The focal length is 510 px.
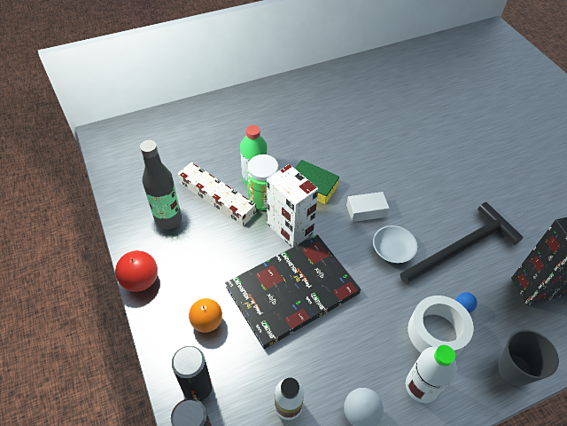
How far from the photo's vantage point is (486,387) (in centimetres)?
92.5

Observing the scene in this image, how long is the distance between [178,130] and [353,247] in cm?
54.4

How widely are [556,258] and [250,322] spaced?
22.43 inches

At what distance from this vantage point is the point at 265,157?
3.582ft

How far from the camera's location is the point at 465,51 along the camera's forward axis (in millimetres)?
1524

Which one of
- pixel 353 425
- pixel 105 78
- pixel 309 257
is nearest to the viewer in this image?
pixel 353 425

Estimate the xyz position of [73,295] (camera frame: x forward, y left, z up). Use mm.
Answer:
(1688, 697, -271)

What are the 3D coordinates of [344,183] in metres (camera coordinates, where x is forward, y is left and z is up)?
(1.207, -0.144, 0.070)

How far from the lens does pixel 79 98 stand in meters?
1.246

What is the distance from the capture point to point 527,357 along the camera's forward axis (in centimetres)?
94.4

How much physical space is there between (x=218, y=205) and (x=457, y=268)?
0.533 m

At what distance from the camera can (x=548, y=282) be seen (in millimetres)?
951

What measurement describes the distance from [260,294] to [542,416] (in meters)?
1.026

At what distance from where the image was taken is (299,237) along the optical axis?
108.3cm

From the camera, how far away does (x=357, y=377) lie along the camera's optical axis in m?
0.931

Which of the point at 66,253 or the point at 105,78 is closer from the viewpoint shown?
the point at 105,78

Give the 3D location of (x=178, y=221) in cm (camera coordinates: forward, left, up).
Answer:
(111.9, 23.1, -1.8)

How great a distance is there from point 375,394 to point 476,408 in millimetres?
196

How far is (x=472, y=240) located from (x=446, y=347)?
350 millimetres

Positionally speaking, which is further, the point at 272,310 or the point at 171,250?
the point at 171,250

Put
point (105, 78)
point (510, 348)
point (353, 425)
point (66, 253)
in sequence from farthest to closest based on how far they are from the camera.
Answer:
point (66, 253)
point (105, 78)
point (510, 348)
point (353, 425)

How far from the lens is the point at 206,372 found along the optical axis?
839 mm

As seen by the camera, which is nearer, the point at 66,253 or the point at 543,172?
the point at 543,172
